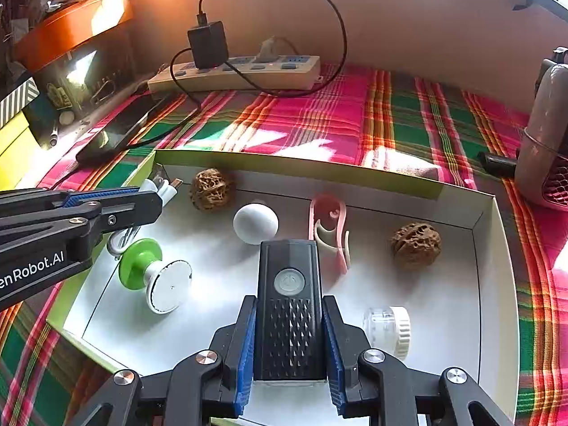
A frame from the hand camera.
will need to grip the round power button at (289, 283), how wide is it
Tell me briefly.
Just about 1.3 cm.
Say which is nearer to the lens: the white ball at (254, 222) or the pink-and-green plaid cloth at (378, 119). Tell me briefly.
The white ball sits closer.
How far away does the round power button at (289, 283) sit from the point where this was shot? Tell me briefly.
Close to 11.4 cm.
